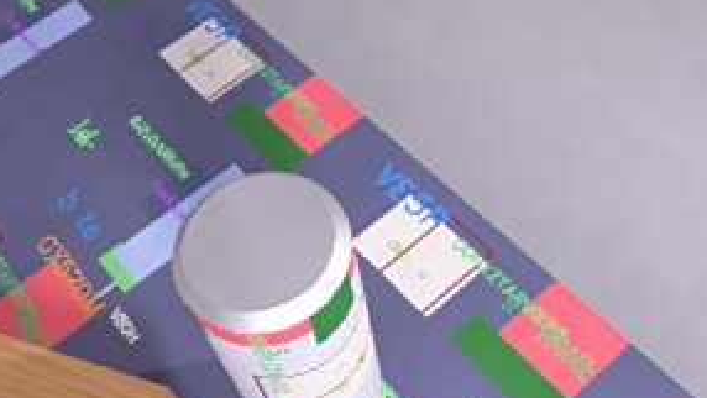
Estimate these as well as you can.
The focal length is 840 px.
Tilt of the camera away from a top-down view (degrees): 33°
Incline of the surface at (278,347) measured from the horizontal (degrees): 90°
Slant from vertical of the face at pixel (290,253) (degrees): 90°
